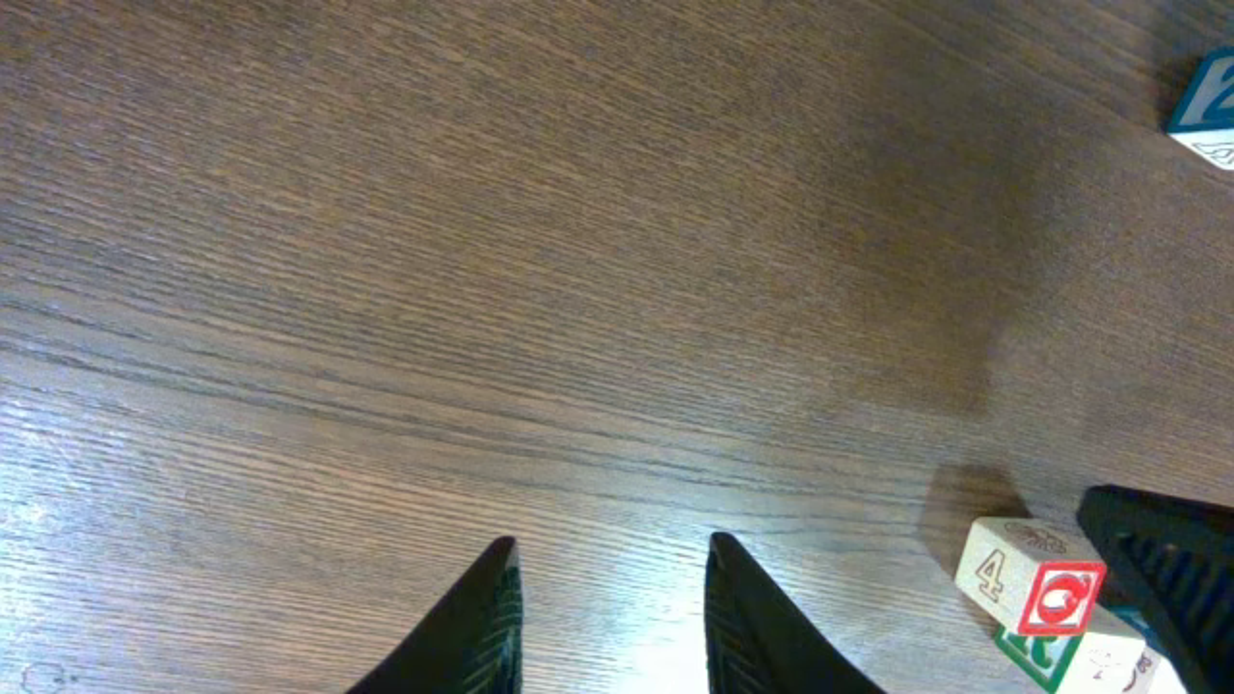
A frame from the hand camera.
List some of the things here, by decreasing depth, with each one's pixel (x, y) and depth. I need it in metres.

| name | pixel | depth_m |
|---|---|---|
| wooden alphabet block | [1101, 660] | 0.229 |
| wooden alphabet block | [1032, 577] | 0.214 |

